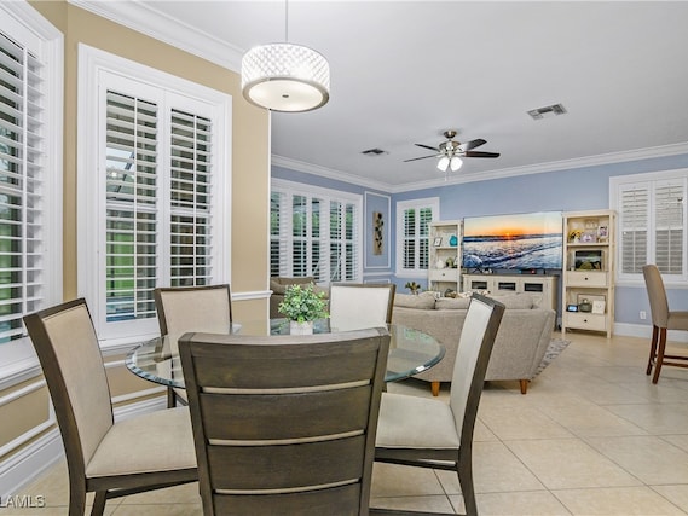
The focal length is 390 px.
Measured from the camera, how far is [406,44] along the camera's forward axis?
2.85 m

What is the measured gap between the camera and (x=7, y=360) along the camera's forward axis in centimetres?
192

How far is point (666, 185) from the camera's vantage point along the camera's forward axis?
17.6ft

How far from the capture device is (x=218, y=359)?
833 mm

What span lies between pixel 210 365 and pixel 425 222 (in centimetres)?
735

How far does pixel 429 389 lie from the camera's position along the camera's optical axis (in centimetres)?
339

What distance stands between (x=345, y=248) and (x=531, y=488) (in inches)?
220

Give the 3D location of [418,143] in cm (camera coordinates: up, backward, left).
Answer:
(153, -524, -100)

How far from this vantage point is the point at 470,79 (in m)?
3.37

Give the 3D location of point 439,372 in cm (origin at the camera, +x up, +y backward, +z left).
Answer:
(-94, -322, -78)

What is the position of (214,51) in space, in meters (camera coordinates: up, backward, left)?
(1.53, -2.92, 0.96)

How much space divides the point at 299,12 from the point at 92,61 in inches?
50.8

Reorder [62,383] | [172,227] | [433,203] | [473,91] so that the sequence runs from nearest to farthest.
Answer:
[62,383], [172,227], [473,91], [433,203]

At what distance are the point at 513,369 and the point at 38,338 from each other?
3.21 m

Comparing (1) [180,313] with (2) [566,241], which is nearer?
(1) [180,313]

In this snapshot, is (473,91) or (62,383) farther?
(473,91)

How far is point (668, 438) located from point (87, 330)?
3297 mm

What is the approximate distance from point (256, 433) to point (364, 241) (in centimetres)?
683

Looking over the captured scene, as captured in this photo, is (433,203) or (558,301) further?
(433,203)

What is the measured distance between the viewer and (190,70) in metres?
2.85

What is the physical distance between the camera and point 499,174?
679 cm

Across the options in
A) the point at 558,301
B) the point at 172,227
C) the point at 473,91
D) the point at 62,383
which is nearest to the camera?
the point at 62,383

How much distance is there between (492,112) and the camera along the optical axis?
13.5 feet
